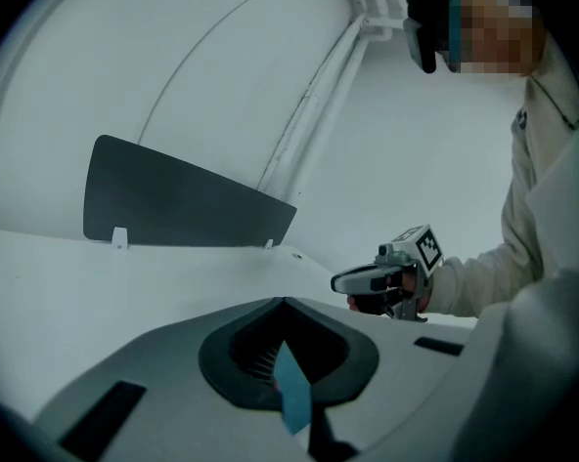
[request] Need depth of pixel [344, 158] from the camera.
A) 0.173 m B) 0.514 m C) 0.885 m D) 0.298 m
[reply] C
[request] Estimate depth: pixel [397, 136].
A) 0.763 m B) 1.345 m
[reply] A
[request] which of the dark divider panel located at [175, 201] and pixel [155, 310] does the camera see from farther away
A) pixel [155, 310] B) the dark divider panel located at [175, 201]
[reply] B
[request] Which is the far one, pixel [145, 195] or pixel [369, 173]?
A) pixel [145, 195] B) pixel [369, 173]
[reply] B
